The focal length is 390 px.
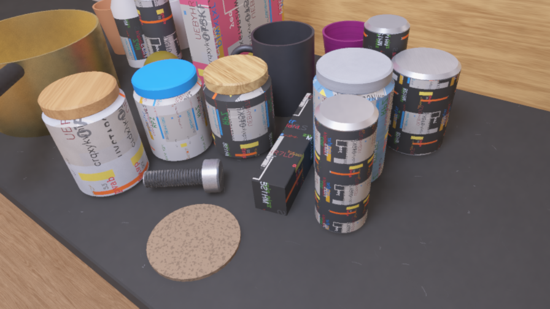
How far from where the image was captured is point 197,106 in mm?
468

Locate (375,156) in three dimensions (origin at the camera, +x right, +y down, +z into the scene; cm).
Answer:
(10.6, 0.2, 41.7)

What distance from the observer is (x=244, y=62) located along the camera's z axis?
0.466 m

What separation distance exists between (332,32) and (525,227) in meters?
0.368

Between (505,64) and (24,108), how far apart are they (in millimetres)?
855

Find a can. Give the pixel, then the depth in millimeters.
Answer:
(422, 99), 426 millimeters

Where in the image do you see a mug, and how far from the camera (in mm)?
(285, 61), 509 mm

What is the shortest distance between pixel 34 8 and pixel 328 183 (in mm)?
1046

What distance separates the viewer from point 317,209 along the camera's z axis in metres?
0.394

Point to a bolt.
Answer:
(184,177)

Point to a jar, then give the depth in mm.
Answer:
(240, 105), 441 mm

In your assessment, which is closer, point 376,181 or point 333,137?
point 333,137

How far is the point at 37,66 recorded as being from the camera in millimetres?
510

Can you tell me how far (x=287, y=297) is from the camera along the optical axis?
34.5 cm

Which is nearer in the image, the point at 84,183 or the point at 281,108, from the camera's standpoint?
the point at 84,183

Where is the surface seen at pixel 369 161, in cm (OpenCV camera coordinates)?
(8.2, 0.6, 34.2)

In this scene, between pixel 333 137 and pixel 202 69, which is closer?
pixel 333 137

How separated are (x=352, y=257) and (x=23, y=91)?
18.46 inches

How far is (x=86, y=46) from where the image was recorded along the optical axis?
1.805ft

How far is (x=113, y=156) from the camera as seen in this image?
16.81 inches

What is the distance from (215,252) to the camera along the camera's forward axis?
15.08 inches
